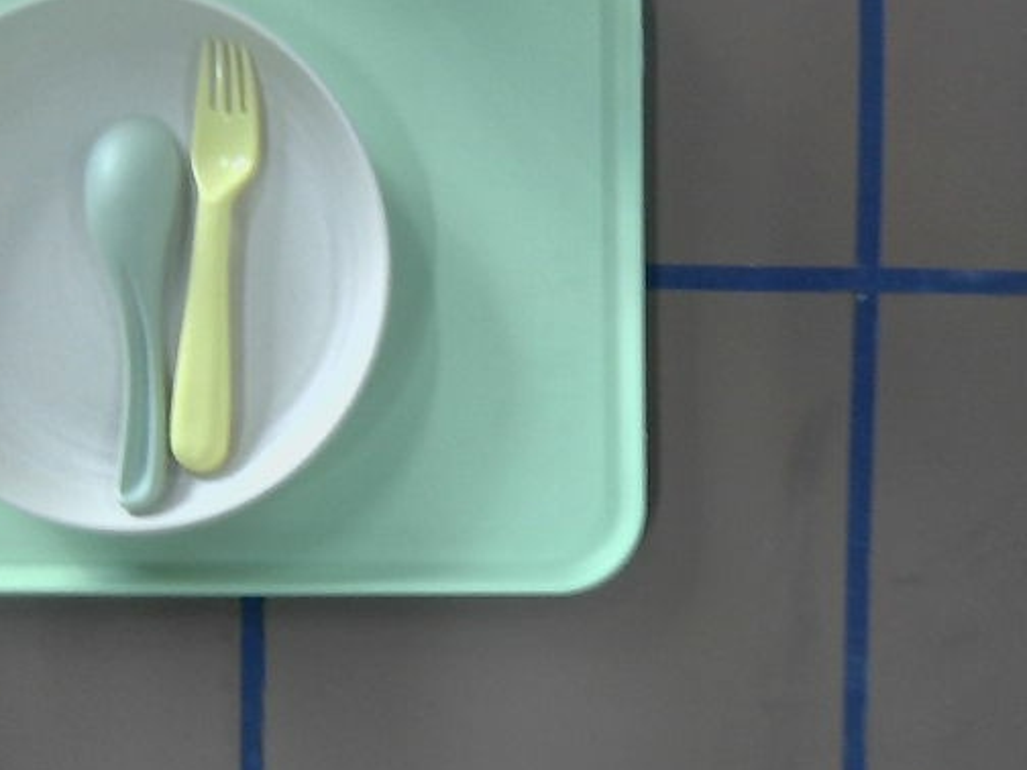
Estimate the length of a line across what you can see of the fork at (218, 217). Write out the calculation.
Real size ≈ 16.2 cm
Endpoints: (193, 471), (236, 45)
Size in the image = sqrt((236 - 193)^2 + (471 - 45)^2) = 428 px
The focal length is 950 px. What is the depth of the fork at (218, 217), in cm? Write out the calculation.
Depth = focal length * real size / size in the image = 950 * 16.2 / 428 = 36.0 cm
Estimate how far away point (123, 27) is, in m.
0.353
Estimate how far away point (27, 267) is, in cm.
37.1
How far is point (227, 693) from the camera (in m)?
0.382
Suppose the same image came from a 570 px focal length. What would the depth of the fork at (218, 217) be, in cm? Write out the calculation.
Depth = focal length * real size / size in the image = 570 * 16.2 / 428 = 21.6 cm
